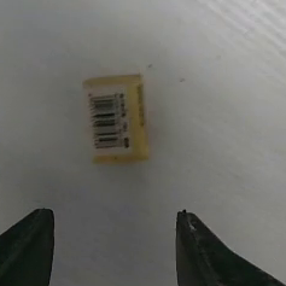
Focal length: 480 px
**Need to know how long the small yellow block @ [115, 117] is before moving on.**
1.3 inches

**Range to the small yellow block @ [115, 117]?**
7.0 inches

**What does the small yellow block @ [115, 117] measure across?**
0.8 inches

